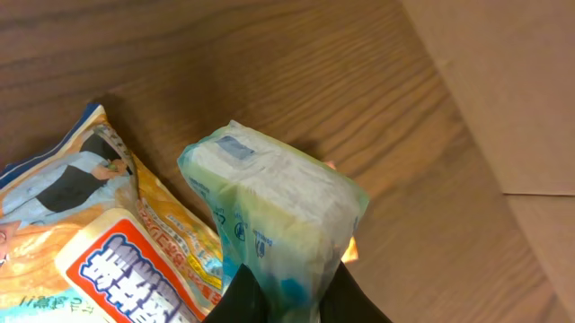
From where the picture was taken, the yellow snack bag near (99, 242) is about 13 cm away.
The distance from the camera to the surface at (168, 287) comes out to 14 cm.
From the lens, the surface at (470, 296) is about 27 cm away.
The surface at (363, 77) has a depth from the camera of 27 cm.
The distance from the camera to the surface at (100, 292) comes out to 13 cm.
